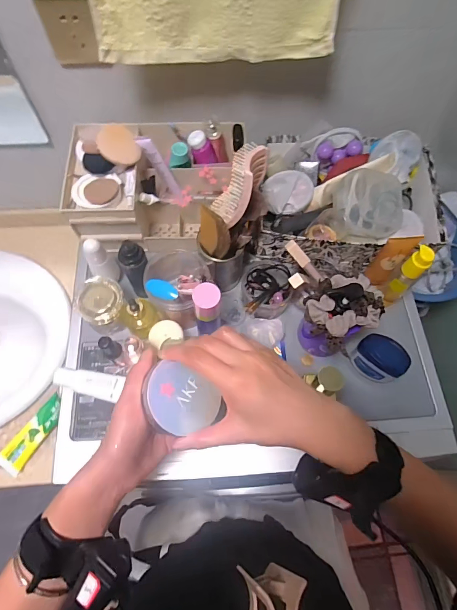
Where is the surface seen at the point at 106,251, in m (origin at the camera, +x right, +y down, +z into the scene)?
(-0.198, -0.087, 0.569)

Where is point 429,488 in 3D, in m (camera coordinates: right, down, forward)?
(0.192, 0.175, 0.334)

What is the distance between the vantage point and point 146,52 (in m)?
0.502

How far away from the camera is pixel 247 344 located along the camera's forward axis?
12.81 inches

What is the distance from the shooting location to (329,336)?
1.458ft

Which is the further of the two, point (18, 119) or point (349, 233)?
point (18, 119)

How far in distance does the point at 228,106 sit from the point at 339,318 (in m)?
0.547

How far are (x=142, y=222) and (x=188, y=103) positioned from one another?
29.6 cm

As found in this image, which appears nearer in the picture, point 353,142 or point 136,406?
point 136,406

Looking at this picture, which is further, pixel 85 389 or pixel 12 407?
pixel 12 407

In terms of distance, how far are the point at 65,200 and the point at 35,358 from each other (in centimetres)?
59.3

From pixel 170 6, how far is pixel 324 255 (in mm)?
409

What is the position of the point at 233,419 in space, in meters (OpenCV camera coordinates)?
(0.004, 0.099, 0.303)

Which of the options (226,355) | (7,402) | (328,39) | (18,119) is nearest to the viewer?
(226,355)

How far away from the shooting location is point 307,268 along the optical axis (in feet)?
1.821

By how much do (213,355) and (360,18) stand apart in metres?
0.642

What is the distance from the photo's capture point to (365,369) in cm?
53.6

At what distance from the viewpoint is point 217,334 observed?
33.0cm

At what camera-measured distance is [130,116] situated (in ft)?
2.424

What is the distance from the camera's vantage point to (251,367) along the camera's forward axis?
0.988 ft

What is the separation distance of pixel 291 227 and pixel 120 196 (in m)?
0.290

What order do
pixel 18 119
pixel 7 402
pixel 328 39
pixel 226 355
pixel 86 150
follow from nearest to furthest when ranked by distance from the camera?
pixel 226 355, pixel 328 39, pixel 86 150, pixel 7 402, pixel 18 119

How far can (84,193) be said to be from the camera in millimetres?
541
